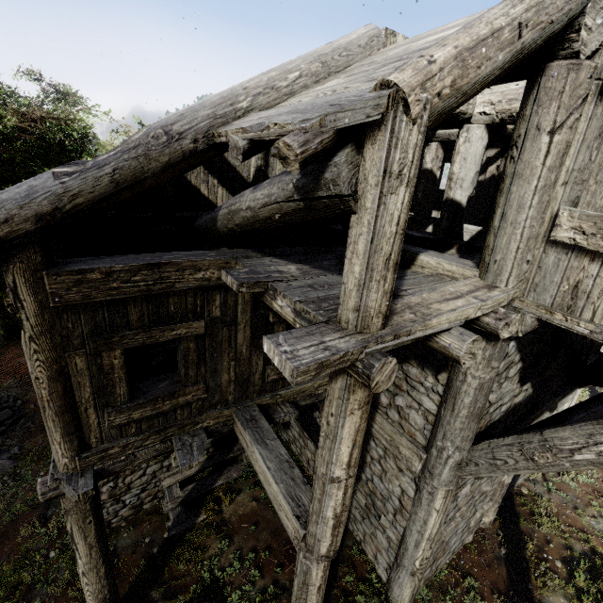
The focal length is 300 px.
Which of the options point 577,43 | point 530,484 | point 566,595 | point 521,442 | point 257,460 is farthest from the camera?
point 530,484

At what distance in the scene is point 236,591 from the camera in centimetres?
600

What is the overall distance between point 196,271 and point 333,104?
267cm

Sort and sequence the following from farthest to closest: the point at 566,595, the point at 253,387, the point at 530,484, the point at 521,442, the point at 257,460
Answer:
the point at 530,484 → the point at 566,595 → the point at 253,387 → the point at 257,460 → the point at 521,442

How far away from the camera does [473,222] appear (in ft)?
33.8

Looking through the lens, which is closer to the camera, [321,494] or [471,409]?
[321,494]

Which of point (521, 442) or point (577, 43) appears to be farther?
point (521, 442)

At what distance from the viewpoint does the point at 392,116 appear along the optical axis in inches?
72.1

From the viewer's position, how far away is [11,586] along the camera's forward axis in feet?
21.5

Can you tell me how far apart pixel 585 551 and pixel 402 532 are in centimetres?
454

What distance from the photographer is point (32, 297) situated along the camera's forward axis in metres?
3.18

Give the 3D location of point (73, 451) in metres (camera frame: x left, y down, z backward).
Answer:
(3.07, 2.02, -4.05)

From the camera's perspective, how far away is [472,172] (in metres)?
5.93

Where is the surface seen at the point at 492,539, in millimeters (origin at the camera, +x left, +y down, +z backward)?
(-4182, 5215, -6609)

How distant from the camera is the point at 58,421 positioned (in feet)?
12.5

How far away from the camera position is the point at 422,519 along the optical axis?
4859mm

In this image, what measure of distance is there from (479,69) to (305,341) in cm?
217

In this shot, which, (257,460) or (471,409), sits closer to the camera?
(471,409)

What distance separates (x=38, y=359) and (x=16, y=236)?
1431 mm

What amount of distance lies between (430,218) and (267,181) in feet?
24.7

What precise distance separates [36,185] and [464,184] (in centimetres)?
668

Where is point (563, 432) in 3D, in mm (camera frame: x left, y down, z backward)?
(-2869, 1437, -3297)

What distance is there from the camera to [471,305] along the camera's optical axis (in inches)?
116
